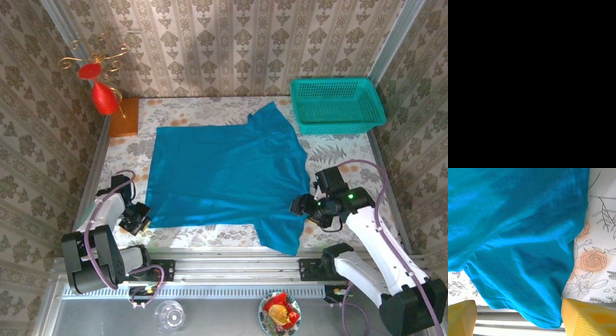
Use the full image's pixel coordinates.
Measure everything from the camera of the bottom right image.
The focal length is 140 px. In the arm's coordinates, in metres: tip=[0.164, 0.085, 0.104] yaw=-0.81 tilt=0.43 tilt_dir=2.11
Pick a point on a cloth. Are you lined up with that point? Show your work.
Cloth: at (491, 220)
Spot straight below the gripper: (549, 257)
Offset right in the picture ~ -0.076 m
Offset up in the picture ~ 0.043 m
Picture right, in the arm's axes = (cos(yaw), sin(yaw)) = (cos(-0.81), sin(-0.81)) = (0.689, -0.724)
Picture up, in the arm's axes = (-sin(yaw), cos(yaw)) = (0.724, 0.689)
Move = offset right * picture right + offset up * picture up = -0.076 * (0.689, -0.724) + 0.043 * (0.724, 0.689) = (-0.021, 0.085) m
Target = tip + move = (0.164, 0.085) + (-0.021, 0.085) = (0.143, 0.170) m
Distance to move = sqrt((-0.021)**2 + 0.085**2) = 0.088 m
Lined up (within 0.02 m)? 0.088 >= 0.02, so no
